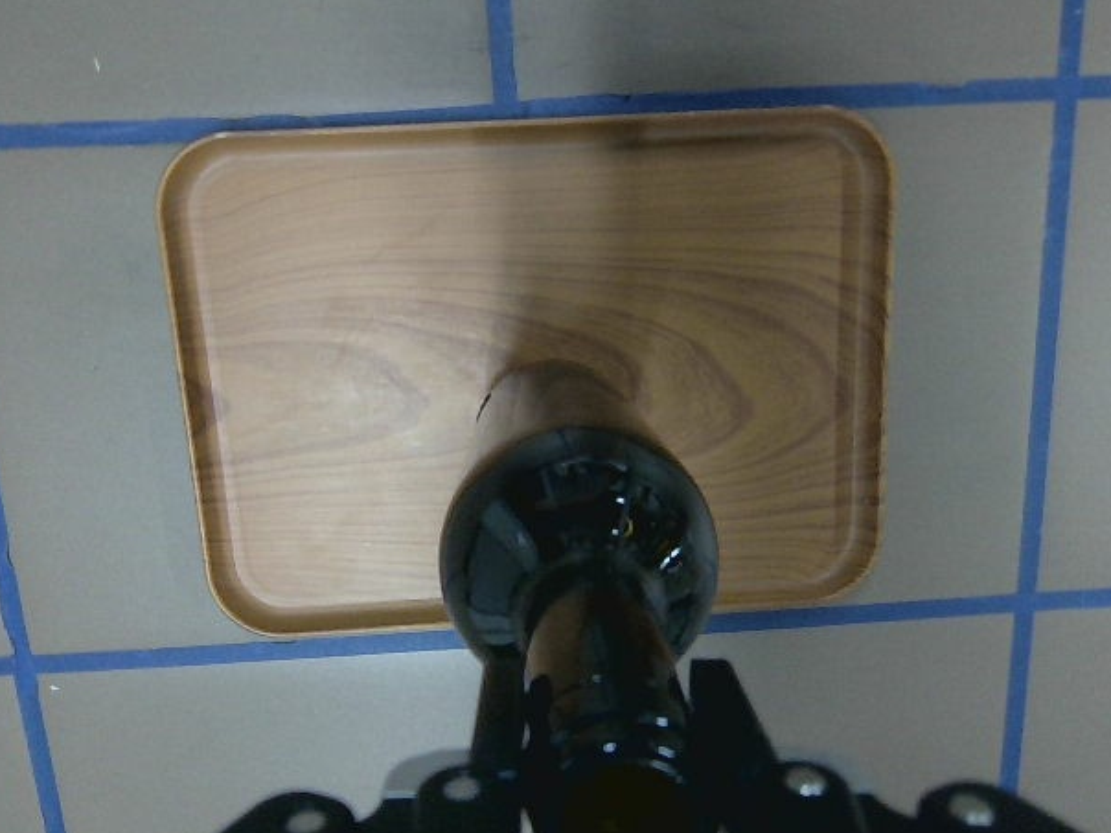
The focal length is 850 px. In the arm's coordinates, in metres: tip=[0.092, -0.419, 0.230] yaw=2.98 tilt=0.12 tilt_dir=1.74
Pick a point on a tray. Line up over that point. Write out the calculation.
Tray: at (361, 274)
Spot straight below the gripper: (606, 712)
Offset right in the picture ≈ -0.080 m
Offset up in the picture ≈ 0.069 m
Picture right, in the arm's axes = (cos(yaw), sin(yaw)) = (cos(2.98), sin(2.98)) = (-0.987, 0.161)
Picture up, in the arm's axes = (-sin(yaw), cos(yaw)) = (-0.161, -0.987)
Move = offset right · picture right + offset up · picture up = -0.080 · (-0.987, 0.161) + 0.069 · (-0.161, -0.987) = (0.068, -0.081) m
Goal = tip + move = (0.092, -0.419) + (0.068, -0.081) = (0.160, -0.500) m
Distance to move = √(0.068² + (-0.081)²) = 0.106 m
Lined up already (within 0.02 m)? 0.106 ≥ 0.02, so no
